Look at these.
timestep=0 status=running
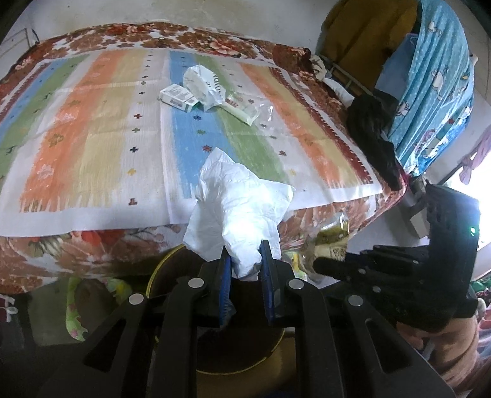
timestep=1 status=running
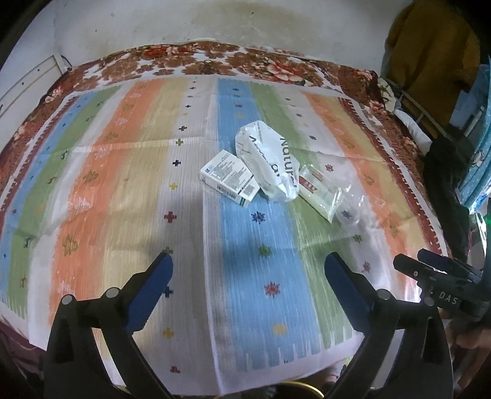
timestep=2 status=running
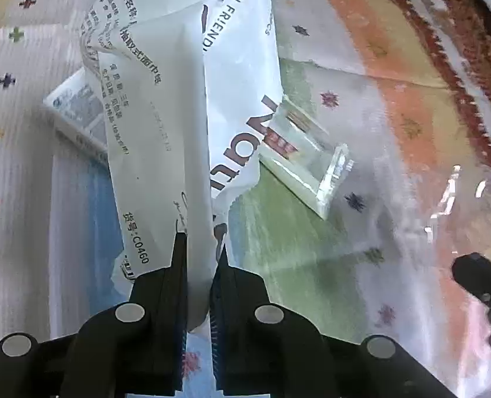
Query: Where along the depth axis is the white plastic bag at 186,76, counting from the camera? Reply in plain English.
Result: The camera is 9.5 cm from the white plastic bag at 186,76.
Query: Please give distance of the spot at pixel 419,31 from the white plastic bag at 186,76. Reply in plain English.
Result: They're about 65.0 cm apart.
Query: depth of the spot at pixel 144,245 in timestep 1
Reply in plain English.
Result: Close to 24.4 cm.
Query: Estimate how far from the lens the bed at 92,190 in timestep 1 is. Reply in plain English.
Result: 27.1 cm from the camera.
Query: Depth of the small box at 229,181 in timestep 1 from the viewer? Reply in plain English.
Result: It's roughly 30.6 cm from the lens.
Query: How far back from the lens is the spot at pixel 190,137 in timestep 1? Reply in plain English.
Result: Roughly 38.5 cm from the viewpoint.
